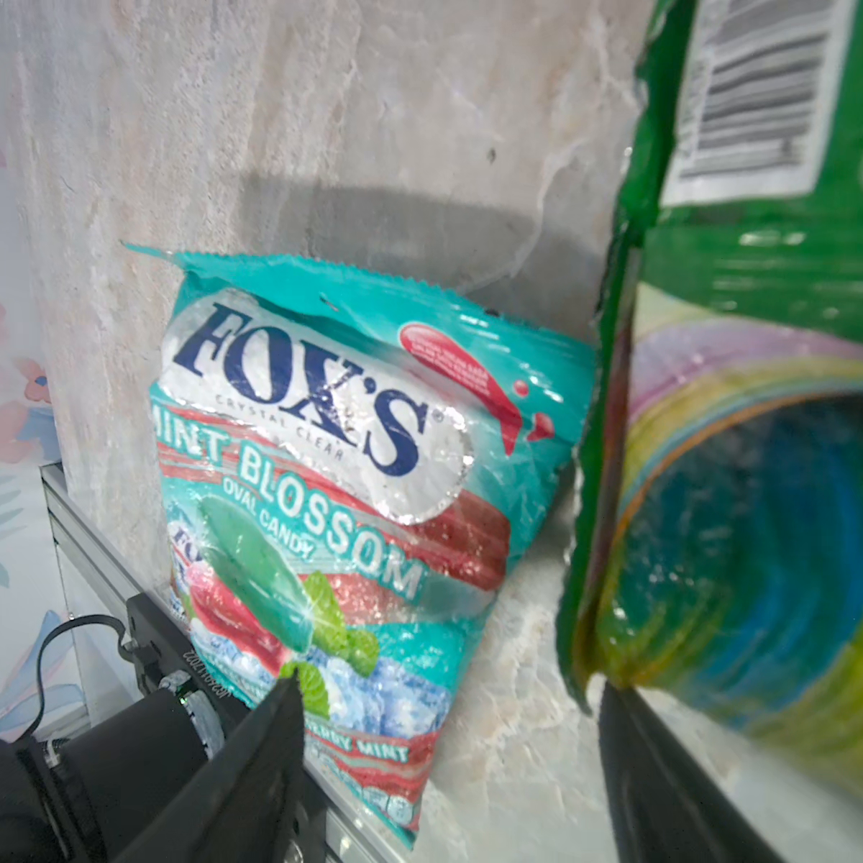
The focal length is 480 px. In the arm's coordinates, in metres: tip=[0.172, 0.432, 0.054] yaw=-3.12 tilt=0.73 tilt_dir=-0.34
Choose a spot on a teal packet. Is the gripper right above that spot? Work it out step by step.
Teal packet: pixel (371, 418)
Where the gripper would land: (542, 616)
Gap right in the image: about -0.027 m
Gap up in the image: about 0.050 m
Image right, in the arm's axes = (cos(yaw), sin(yaw)) = (cos(-3.12), sin(-3.12)) = (-1.000, -0.022)
Image up, in the arm's axes = (-sin(yaw), cos(yaw)) = (0.022, -1.000)
Move = gap right * image right + gap up * image up = -0.027 * (-1.000, -0.022) + 0.050 * (0.022, -1.000) = (0.028, -0.049) m
New position = tip + move = (0.172, 0.432) + (0.028, -0.049) = (0.200, 0.383) m
Distance to move = sqrt(0.028^2 + (-0.049)^2) = 0.056 m
Lined up (within 0.02 m)? 0.056 >= 0.02, so no
